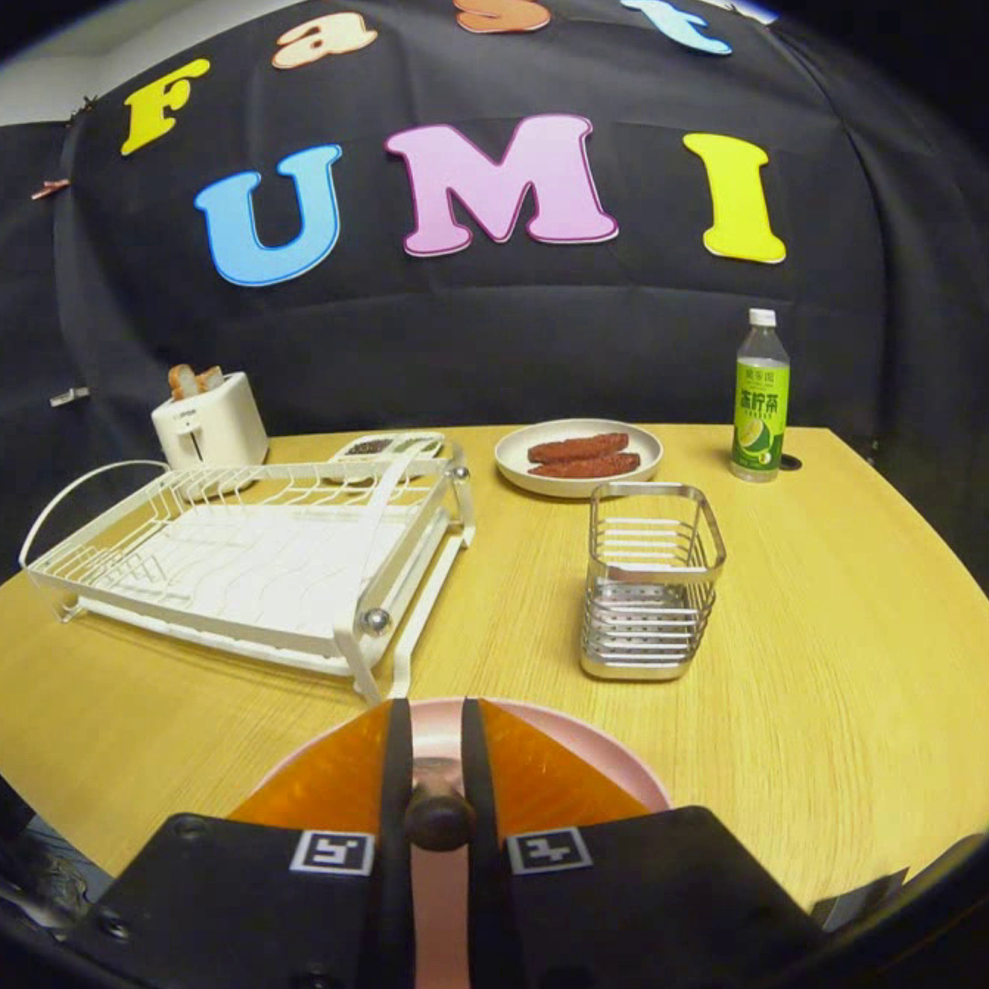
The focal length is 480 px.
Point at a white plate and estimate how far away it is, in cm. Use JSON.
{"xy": [563, 429], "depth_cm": 60.6}
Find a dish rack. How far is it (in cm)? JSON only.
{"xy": [268, 562], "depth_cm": 43.5}
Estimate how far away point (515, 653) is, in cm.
29.4
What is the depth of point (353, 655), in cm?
24.2
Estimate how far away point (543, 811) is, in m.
0.079
